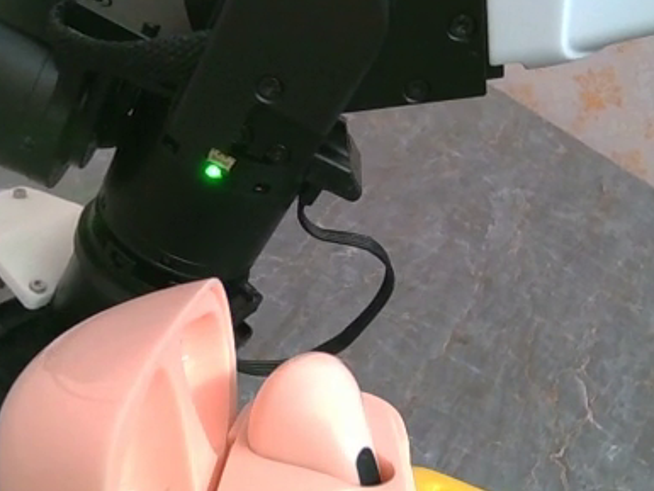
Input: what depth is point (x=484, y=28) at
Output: 0.147 meters
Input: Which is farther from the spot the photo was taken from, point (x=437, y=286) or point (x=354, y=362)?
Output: point (x=437, y=286)
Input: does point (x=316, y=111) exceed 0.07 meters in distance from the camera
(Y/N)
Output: Y
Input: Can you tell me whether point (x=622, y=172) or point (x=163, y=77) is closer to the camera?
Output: point (x=163, y=77)
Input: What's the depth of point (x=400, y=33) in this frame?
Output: 0.149 meters
